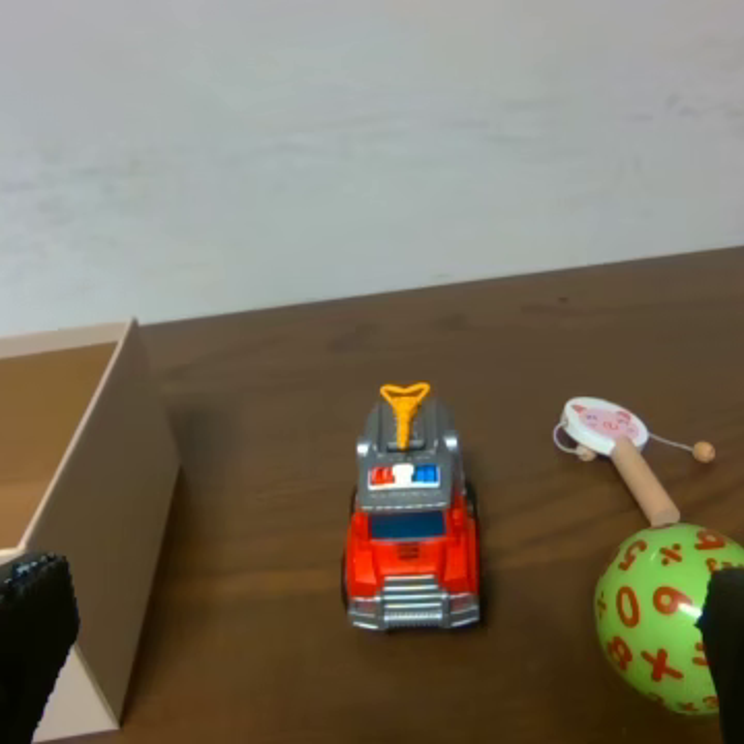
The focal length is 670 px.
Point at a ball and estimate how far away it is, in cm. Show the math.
Pixel: (652, 585)
Edge pixels: (640, 691), (703, 527)
Size in pixels = √((703 − 640)² + (691 − 527)²) = 176 px
Physical size ≈ 6.3 cm
Depth = focal length × physical size / size in pixels = 670 × 6.3 / 176 = 24.0 cm
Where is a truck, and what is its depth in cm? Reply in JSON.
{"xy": [414, 525], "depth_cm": 27.7}
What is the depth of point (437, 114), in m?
0.555
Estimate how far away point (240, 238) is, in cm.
59.0
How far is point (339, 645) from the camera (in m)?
0.296
